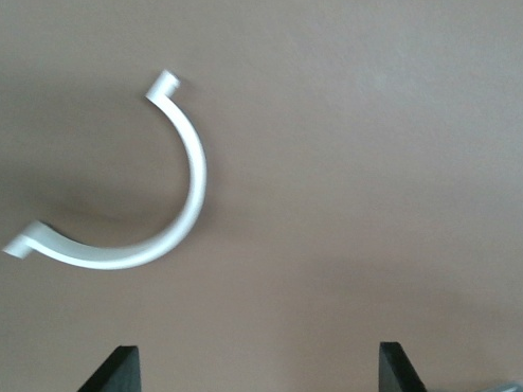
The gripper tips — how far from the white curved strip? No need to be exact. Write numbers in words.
twenty-five centimetres
